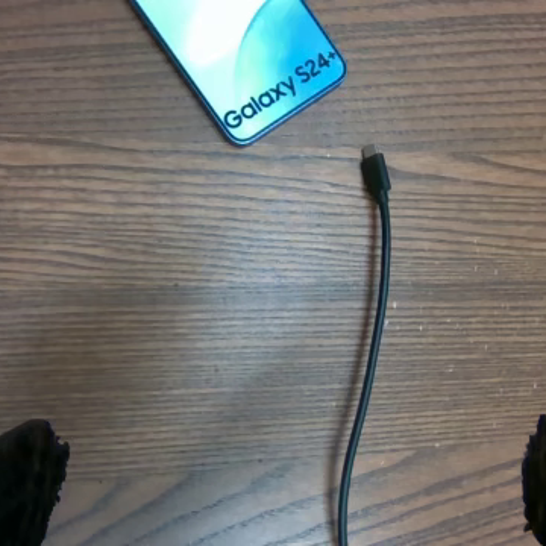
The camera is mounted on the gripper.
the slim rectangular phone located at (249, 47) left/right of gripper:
left
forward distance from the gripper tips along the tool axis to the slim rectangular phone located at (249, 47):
8.0 in
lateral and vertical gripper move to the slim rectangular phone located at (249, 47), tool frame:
1.0 in to the left; 2.6 in up
